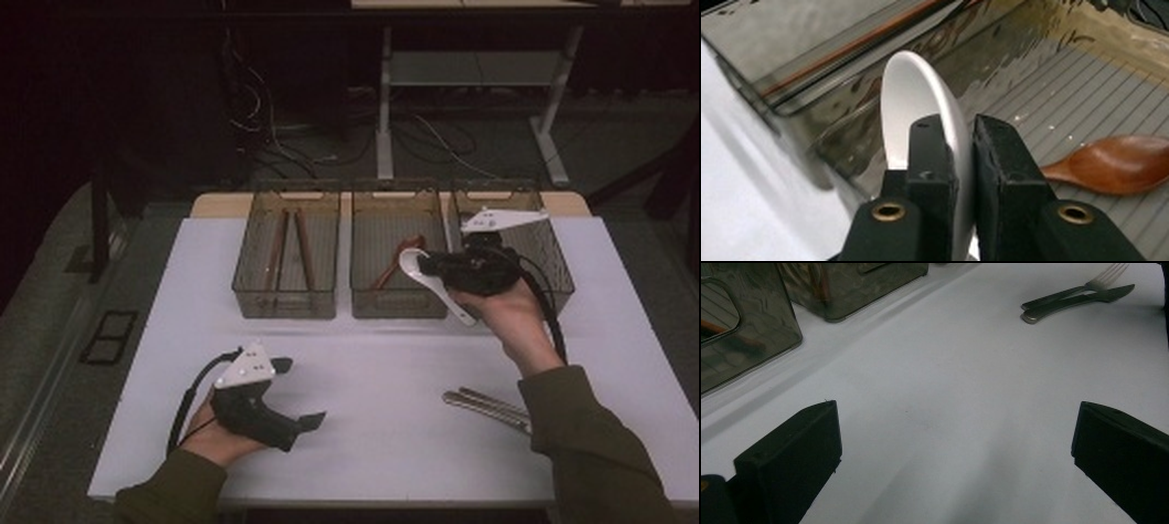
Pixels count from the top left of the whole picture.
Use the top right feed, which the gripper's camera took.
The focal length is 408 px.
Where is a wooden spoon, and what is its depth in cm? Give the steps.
Pixel: (1113, 164)
Endpoints: (1112, 137), (1112, 195)
Span in the image = 195 − 137 = 58 px
Physical span ≈ 3.6 cm
Distance = focal length × physical span / span in the image = 408 × 3.6 / 58 = 25.3 cm
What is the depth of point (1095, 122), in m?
0.288
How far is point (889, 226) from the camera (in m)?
0.066
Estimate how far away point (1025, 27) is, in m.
0.289
